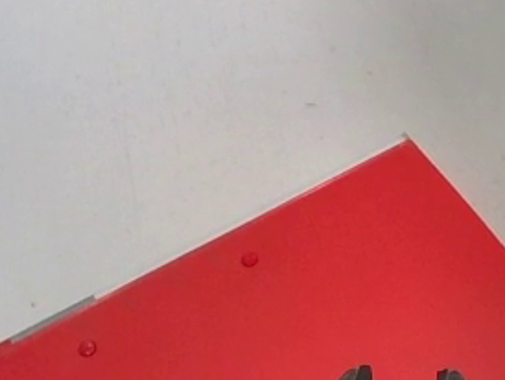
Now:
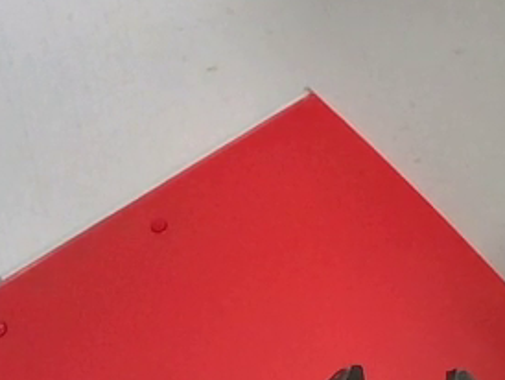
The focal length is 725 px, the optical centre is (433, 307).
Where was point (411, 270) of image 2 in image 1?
[494, 328]
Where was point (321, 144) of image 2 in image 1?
[414, 192]
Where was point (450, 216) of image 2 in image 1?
out of view
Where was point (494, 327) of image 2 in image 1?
out of view
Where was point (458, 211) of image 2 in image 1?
out of view
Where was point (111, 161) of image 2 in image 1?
[207, 188]
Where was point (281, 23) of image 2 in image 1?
[381, 65]
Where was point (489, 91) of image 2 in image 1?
out of view
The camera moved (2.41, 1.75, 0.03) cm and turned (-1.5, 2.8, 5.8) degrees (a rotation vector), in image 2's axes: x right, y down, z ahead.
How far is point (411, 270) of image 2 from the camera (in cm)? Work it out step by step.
In image 1: (494, 328)
Lens distortion: small
Without the rotation = (494, 328) rotated by (1.5, -2.8, -5.8) degrees = (459, 305)
Disparity in x = 459 − 411 = 48 px
Pixels from centre = 459 − 433 = 26 px
Depth = (focal length × move right − pixels from centre × move ahead) ÷ disparity = (725 × 2.41 − 26 × 0.03) ÷ 48 = (1747.25 − 0.78) ÷ 48 = 1746.47 ÷ 48 = 36.4 cm
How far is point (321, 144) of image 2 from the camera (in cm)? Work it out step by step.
In image 1: (414, 192)
Lens distortion: small
Without the rotation = (414, 192) rotated by (1.5, -2.8, -5.8) degrees = (366, 176)
Disparity in x = 366 − 321 = 45 px
Pixels from centre = 366 − 433 = -67 px
Depth = (focal length × move right − pixels from centre × move ahead) ÷ disparity = (725 × 2.41 − (-67) × 0.03) ÷ 45 = (1747.25 − (-2.01)) ÷ 45 = 1749.26 ÷ 45 = 38.9 cm
